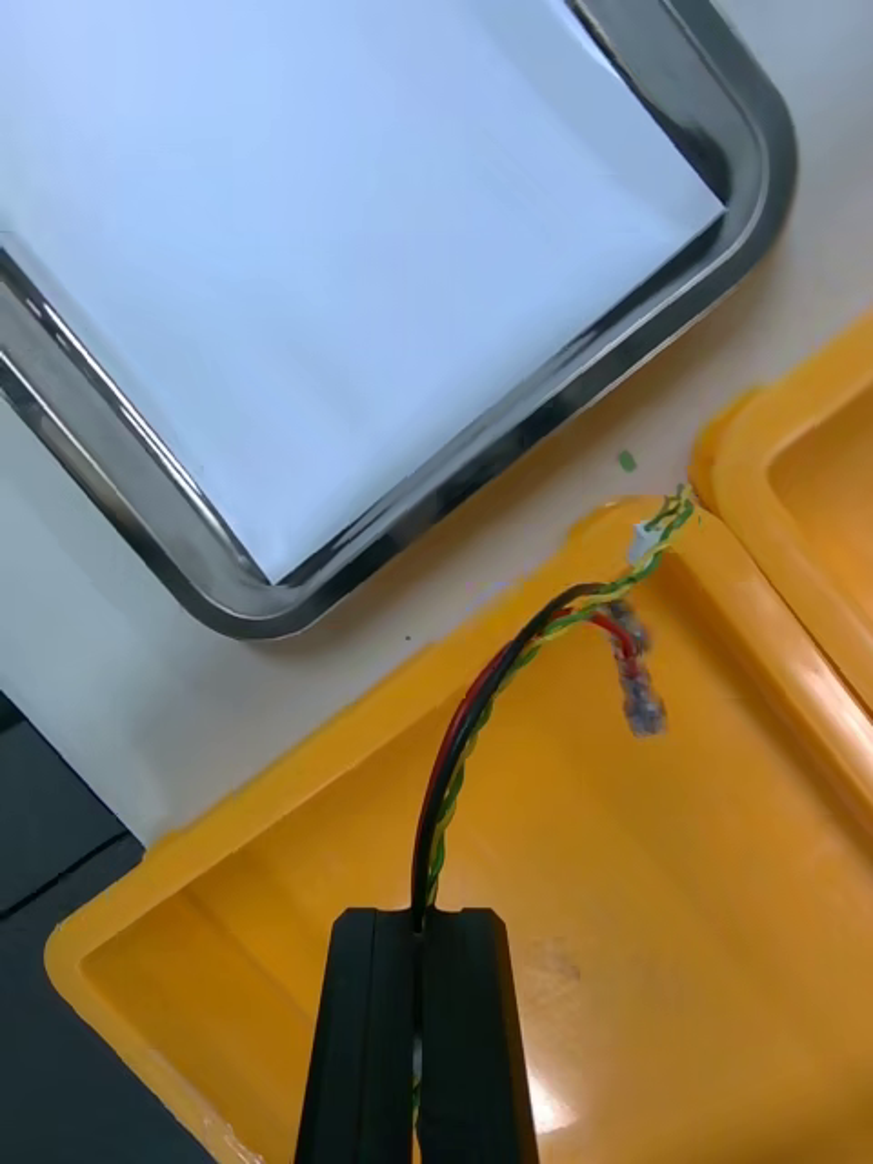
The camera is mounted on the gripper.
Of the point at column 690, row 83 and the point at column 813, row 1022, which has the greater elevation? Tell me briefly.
The point at column 690, row 83 is higher.
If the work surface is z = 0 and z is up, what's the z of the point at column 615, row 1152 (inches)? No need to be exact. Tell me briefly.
Its height is 0 inches.
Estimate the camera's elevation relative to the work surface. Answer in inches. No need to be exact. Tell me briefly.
It's 11 inches up.
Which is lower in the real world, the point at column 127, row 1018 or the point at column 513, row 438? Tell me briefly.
It's the point at column 513, row 438.
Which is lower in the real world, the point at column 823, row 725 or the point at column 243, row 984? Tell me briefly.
The point at column 243, row 984 is lower.
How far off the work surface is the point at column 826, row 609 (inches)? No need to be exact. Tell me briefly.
Its height is 3 inches.
